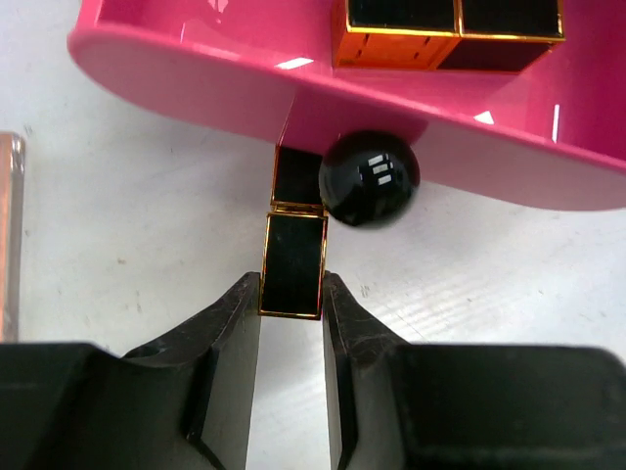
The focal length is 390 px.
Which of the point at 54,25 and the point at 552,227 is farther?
the point at 552,227

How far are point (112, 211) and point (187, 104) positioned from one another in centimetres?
10.1

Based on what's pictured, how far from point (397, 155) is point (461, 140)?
18 millimetres

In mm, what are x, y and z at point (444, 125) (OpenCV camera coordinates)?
(36, -29, 99)

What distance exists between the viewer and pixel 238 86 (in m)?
0.101

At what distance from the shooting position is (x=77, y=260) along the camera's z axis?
190 mm

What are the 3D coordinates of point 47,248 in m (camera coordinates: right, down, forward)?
(-0.128, 0.005, 0.188)

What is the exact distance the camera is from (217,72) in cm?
9.5

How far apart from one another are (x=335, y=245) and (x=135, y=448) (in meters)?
0.165

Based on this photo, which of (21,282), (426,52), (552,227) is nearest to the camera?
(426,52)

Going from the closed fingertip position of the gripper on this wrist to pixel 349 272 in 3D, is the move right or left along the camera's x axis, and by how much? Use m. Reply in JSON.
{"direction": "right", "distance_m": 0.029}

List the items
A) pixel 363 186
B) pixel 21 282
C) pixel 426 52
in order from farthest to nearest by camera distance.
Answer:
pixel 21 282, pixel 426 52, pixel 363 186

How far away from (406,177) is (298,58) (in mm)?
63

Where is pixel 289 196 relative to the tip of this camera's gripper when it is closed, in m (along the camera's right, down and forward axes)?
(-0.001, -0.032, -0.010)

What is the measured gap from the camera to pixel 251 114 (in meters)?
0.117

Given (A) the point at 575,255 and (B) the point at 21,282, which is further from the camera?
(A) the point at 575,255

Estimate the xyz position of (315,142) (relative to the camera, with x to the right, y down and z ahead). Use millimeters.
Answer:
(3, -32, 129)

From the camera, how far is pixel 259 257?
7.92 inches

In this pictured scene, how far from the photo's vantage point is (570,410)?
0.031 m

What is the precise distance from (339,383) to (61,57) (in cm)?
22.3

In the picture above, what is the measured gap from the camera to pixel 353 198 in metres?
0.110

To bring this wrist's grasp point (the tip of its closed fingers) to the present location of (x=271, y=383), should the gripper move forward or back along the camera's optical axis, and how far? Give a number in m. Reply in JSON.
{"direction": "forward", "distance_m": 0.046}

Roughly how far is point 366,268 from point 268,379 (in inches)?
3.02

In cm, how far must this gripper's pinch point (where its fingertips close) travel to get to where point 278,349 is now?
6.3

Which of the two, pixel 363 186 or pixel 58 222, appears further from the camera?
pixel 58 222

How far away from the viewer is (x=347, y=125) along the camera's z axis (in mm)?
112

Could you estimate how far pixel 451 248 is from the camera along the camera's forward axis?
0.704 ft
